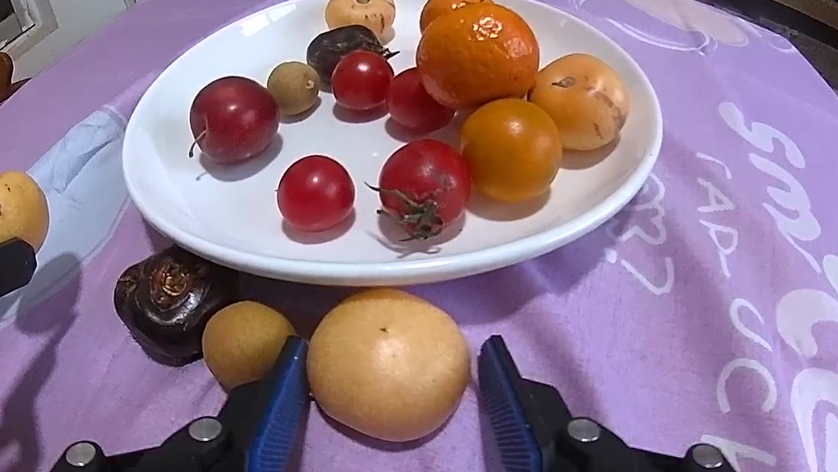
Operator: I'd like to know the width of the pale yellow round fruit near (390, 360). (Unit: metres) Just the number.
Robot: 0.043
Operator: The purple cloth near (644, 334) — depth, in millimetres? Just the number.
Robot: 130
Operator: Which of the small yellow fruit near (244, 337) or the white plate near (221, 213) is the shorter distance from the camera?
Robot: small yellow fruit
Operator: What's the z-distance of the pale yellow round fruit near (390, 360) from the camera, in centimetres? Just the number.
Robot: 10.6
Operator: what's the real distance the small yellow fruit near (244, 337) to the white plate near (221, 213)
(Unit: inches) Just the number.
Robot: 2.8
